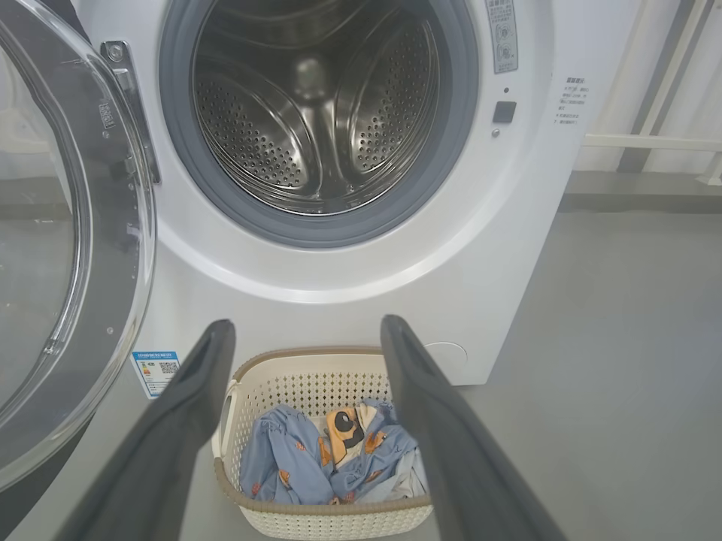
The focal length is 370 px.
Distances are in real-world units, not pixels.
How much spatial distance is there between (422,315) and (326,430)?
21.5cm

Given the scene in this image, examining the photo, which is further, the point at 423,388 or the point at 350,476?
the point at 350,476

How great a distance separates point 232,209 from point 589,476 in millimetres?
613

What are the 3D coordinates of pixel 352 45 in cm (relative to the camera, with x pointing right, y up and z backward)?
(-1.4, 35.9, -58.4)

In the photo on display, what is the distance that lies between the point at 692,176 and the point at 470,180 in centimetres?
162.7

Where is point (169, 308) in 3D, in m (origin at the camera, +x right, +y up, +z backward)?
(-0.254, -0.051, -0.469)

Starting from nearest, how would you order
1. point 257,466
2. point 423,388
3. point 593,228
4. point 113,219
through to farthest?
1. point 423,388
2. point 113,219
3. point 257,466
4. point 593,228

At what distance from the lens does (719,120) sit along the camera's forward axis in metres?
1.375

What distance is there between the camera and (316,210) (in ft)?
1.550

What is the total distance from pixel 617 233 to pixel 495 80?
1110 millimetres

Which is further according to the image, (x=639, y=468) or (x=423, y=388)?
(x=639, y=468)

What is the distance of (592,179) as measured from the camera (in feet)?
4.942

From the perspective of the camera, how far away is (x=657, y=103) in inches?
54.69

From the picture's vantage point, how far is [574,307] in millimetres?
906

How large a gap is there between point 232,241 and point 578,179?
4.813 feet

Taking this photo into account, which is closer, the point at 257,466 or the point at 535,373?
the point at 257,466

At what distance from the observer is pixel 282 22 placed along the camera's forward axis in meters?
0.525

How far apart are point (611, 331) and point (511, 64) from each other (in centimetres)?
68.2

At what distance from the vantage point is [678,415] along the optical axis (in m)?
0.668

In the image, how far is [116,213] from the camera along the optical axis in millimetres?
292

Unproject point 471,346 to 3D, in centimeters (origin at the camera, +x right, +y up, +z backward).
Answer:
(16.7, -11.8, -59.8)

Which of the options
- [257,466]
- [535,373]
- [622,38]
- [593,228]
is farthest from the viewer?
[593,228]

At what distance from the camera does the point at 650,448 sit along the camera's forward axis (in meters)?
0.611
